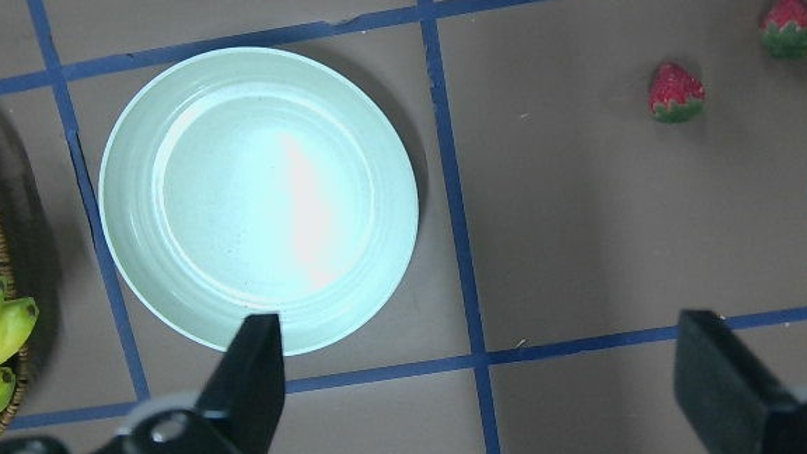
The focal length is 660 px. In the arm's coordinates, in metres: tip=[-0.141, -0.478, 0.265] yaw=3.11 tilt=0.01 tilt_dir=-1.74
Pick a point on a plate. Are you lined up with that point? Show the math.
Plate: at (259, 188)
Spot straight below the gripper: (458, 145)
Offset right in the image ≈ -0.128 m
Offset up in the image ≈ -0.025 m
Image right, in the arm's axes = (cos(yaw), sin(yaw)) = (cos(3.11), sin(3.11)) = (-1.000, 0.032)
Image up, in the arm's axes = (-sin(yaw), cos(yaw)) = (-0.032, -1.000)
Move = offset right · image right + offset up · image up = -0.128 · (-1.000, 0.032) + (-0.025) · (-0.032, -1.000) = (0.129, 0.021) m
Goal = tip + move = (-0.141, -0.478) + (0.129, 0.021) = (-0.012, -0.457) m
Length of the move = √(0.129² + 0.021²) = 0.131 m
Lined up (within 0.02 m)? 0.131 ≥ 0.02, so no
